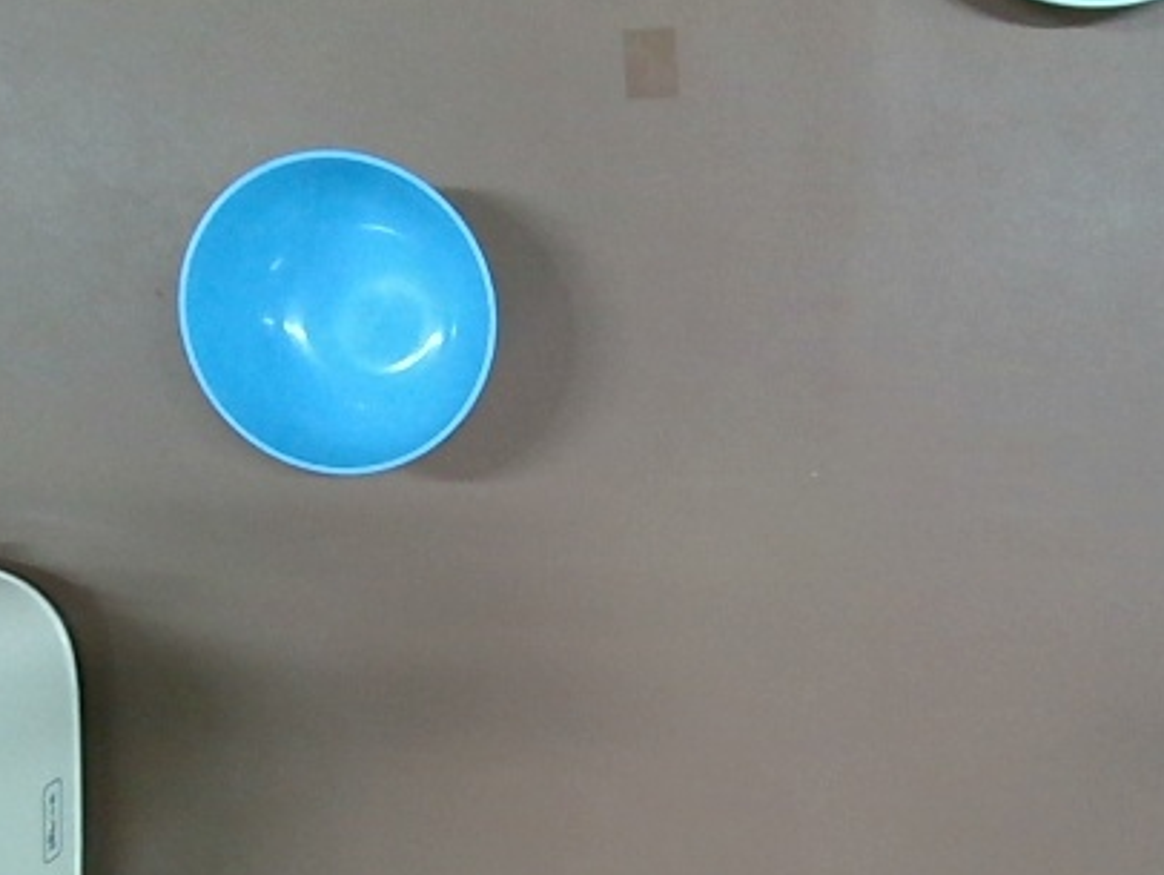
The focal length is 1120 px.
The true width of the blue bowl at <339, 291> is 5.1 in.
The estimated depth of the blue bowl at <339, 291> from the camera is 19.9 in.
